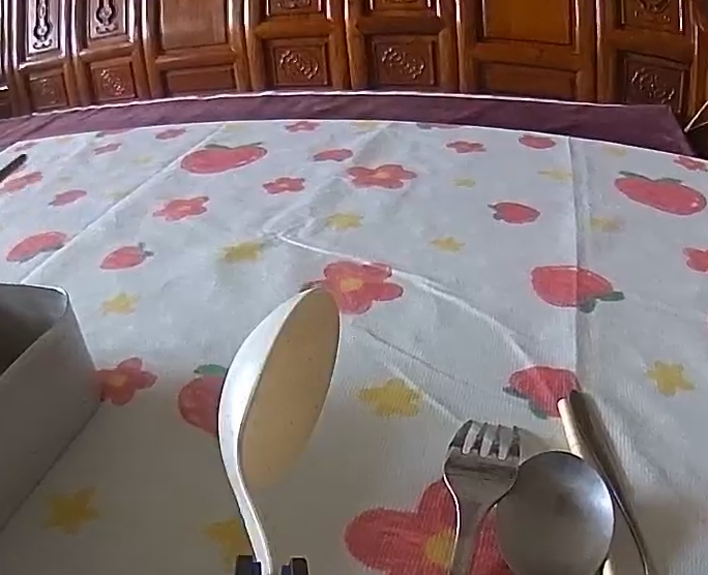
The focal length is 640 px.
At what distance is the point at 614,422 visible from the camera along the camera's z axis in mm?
254

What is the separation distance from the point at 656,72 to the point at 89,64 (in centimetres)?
126.3

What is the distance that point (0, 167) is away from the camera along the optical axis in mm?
683

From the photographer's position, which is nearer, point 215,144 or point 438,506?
point 438,506

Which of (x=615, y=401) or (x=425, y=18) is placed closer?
(x=615, y=401)

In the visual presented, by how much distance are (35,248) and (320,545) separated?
35.6 cm

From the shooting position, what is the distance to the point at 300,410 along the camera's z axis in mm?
156

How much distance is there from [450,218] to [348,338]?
15.1cm

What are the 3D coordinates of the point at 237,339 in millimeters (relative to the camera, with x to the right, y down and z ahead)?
(-59, 26, 320)

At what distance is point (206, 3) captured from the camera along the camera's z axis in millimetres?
1303

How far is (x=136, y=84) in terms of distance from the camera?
1412 mm

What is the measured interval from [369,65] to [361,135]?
71.5 cm

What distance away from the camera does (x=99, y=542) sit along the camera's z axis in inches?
8.27

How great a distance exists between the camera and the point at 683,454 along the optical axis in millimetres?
236

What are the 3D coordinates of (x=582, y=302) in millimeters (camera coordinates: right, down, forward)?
(125, 4, 335)

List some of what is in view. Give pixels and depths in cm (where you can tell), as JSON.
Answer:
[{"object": "large metal spoon", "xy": [553, 520], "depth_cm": 19.9}, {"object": "white ceramic soup spoon", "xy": [278, 402], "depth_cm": 15.0}, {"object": "box", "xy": [26, 335]}, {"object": "metal fork", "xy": [466, 509], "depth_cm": 20.3}, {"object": "light wooden chopstick", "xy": [609, 563], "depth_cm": 19.0}]

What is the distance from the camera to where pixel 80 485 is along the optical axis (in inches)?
9.29

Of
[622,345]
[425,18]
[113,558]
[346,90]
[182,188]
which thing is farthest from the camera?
[346,90]
